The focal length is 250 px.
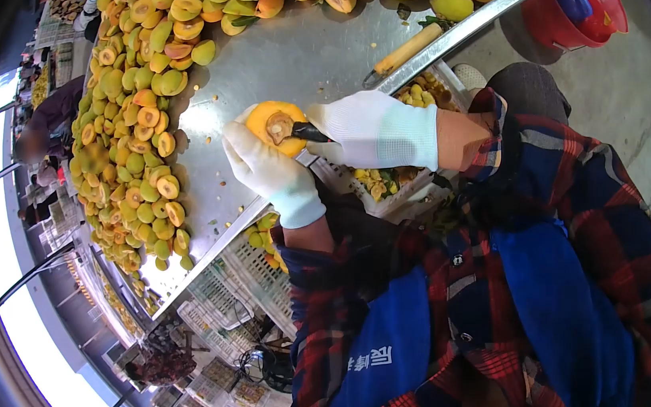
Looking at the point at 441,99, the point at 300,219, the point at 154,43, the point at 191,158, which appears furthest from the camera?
the point at 191,158

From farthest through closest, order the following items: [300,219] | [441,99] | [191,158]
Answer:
[191,158]
[441,99]
[300,219]

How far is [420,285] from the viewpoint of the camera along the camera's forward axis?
0.235 m

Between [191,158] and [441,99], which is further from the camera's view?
[191,158]

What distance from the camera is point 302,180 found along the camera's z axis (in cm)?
26.0

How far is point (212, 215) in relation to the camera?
0.563m

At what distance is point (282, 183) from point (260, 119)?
0.245 feet

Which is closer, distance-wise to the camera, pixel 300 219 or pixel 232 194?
pixel 300 219

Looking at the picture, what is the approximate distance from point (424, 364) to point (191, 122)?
0.595 m

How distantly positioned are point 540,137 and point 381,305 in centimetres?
24.5

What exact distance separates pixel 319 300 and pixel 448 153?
0.239 metres

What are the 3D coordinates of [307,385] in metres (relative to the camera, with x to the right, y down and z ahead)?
(-0.021, 0.191, 0.205)

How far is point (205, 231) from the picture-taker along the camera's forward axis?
60.0 cm

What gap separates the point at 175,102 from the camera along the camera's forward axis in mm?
478

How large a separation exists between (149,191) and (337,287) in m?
0.568

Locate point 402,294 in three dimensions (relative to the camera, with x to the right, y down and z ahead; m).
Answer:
(0.083, 0.099, 0.244)

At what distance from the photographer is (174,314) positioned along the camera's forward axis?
1.837m

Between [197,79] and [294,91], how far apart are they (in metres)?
0.251

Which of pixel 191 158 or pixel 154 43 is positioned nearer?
pixel 154 43

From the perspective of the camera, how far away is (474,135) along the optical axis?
18.1cm

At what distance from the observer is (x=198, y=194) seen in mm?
555

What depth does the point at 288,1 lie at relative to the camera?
305 mm

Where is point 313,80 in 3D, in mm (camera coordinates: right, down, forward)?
(-20, -193, 352)
